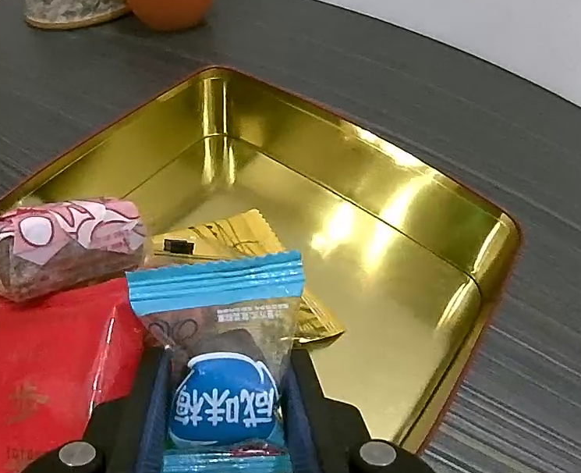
Give an estimate of the distance between the red pouch at (x=47, y=373) and the gold sachet at (x=226, y=240).
Answer:
4.5 in
Hey, which is nearer the camera, the pink-wrapped block at (x=62, y=248) or the gold tin tray at (x=304, y=178)?
Answer:
The pink-wrapped block
The gold sachet at (x=226, y=240) further away than the blue snack packet at (x=218, y=404)?
Answer:
Yes
Say how far the gold tin tray at (x=304, y=178) is from the pink-wrapped block at (x=62, y=248).
Answer:
5.8 in
Say the depth of the red pouch at (x=47, y=373).
Answer:
4.3 in
I want the depth gap: how far behind pixel (x=138, y=148) is pixel (x=512, y=137)?
Answer:
3.3 in
how far is the blue snack packet at (x=218, y=404) from pixel (x=512, y=137) in real life
Answer:
11.4 in
For this image, determine the depth of pixel (x=295, y=14).
Answer:
15.5 in
